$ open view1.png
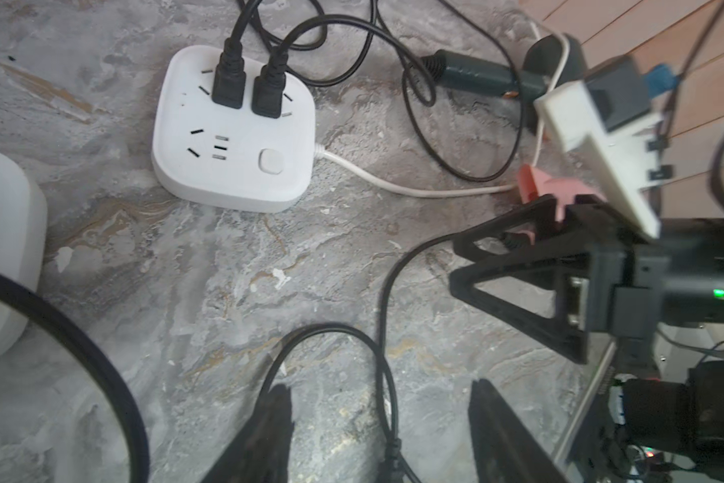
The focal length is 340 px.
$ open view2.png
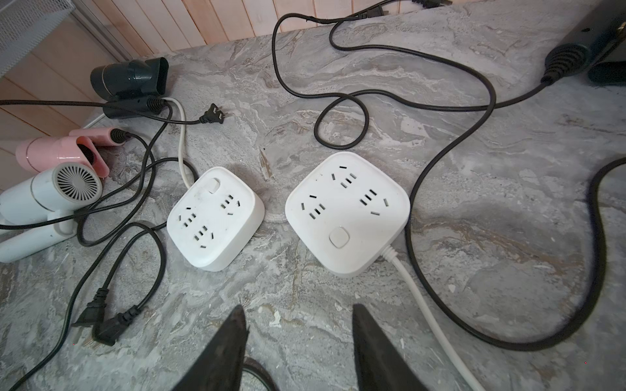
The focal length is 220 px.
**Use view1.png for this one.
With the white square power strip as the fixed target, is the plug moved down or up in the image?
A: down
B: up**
A

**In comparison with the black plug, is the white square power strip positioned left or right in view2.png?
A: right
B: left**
A

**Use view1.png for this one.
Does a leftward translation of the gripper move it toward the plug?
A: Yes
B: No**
A

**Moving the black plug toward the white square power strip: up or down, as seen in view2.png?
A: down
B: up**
B

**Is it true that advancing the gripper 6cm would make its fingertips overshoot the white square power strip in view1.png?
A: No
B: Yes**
A

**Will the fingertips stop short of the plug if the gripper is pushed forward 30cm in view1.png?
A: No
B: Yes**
A

